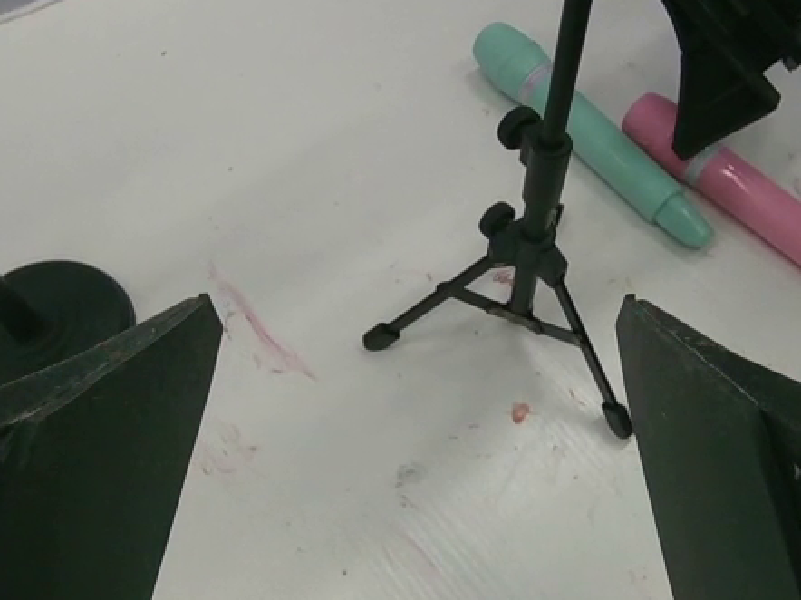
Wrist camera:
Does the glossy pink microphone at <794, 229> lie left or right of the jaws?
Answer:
Right.
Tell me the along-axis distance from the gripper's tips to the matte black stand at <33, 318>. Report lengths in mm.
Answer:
Roughly 143 millimetres.
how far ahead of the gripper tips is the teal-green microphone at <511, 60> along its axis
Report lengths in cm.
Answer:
Roughly 36.0 centimetres.
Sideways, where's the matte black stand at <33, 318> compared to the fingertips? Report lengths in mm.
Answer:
Left 236 millimetres.
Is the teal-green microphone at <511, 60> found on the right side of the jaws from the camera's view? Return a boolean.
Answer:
True
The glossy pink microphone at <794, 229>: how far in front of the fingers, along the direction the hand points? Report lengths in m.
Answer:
Roughly 0.210 metres.
